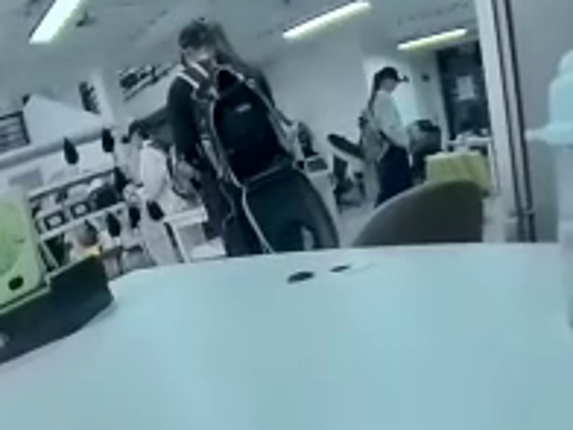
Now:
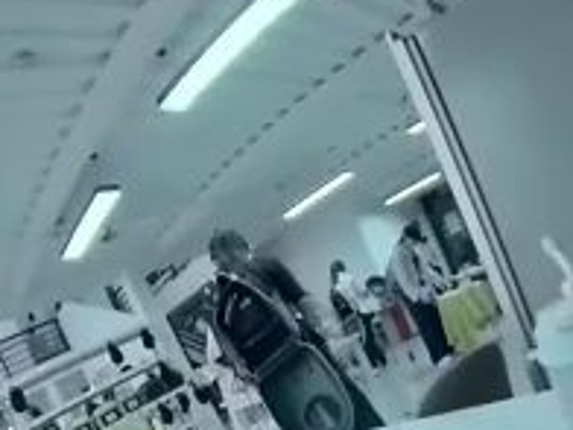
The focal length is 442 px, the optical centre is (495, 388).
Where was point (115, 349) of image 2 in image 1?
[71, 148]
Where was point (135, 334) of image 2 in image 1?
[96, 135]
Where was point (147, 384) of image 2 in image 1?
[99, 190]
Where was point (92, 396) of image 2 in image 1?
[38, 196]
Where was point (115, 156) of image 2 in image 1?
out of view
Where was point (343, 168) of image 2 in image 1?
out of view
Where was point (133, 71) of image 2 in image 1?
out of view
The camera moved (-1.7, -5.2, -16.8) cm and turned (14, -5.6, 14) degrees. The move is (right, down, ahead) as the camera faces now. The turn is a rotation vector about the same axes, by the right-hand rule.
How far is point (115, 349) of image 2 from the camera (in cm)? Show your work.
Match in image 1: (71, 148)
Lens distortion: too large to triangulate
Depth by eye ≈ 379.6 cm
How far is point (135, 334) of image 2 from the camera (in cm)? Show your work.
Match in image 1: (96, 135)
Lens distortion: too large to triangulate
Depth by eye ≈ 393.5 cm
